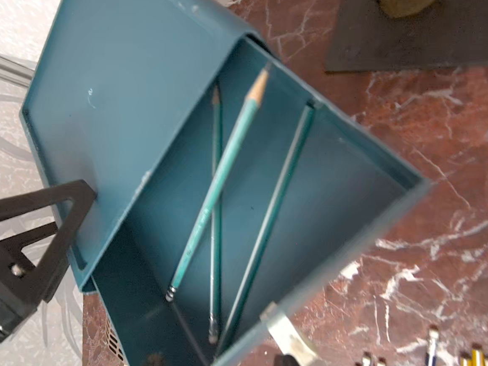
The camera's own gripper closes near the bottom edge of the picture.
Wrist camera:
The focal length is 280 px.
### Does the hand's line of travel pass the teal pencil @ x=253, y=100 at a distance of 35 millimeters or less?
No

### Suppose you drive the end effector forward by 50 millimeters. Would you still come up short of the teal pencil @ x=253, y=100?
Yes

